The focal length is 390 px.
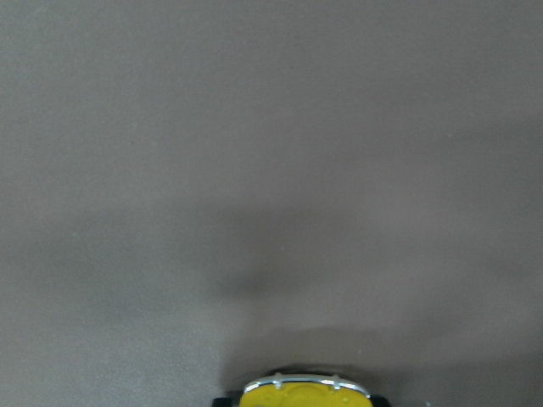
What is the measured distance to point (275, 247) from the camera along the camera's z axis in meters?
0.125

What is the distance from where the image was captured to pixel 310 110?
0.366 feet

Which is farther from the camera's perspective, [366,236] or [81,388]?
[81,388]

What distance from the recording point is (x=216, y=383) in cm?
14.7

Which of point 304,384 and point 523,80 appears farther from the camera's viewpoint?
point 304,384

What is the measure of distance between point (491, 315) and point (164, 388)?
4.74 inches

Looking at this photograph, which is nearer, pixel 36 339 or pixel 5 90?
pixel 5 90

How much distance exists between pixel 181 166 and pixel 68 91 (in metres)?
0.036

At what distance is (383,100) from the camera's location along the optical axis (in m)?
0.110

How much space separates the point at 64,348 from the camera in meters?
0.142

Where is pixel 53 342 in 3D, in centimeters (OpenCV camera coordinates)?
(-7.8, 4.9, 14.1)

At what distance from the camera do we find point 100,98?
10.9 cm

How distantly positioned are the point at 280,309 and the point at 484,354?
0.075 metres

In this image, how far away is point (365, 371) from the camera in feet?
0.470

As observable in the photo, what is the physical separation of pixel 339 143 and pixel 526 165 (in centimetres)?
5.5

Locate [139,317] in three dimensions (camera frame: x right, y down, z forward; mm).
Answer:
(-45, 39, 136)

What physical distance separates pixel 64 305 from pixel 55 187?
43mm

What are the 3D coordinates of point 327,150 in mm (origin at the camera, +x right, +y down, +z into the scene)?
(16, -16, 115)

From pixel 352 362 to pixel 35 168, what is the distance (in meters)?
0.123

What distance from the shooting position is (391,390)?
147 mm

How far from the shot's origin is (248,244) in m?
0.125
